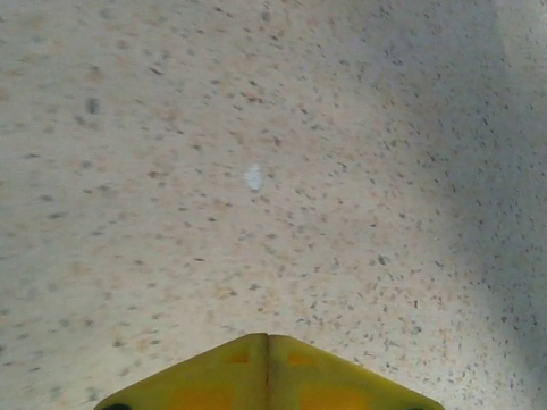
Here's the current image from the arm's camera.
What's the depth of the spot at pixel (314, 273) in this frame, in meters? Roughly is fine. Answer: 0.18 m
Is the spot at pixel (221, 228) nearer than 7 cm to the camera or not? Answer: No
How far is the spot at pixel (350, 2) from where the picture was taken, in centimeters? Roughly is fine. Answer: 21 cm
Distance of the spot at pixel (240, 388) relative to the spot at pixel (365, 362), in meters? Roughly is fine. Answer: 0.13 m
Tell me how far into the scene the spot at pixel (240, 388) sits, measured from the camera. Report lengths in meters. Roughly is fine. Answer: 0.07 m
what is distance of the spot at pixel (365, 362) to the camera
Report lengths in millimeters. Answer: 189 mm
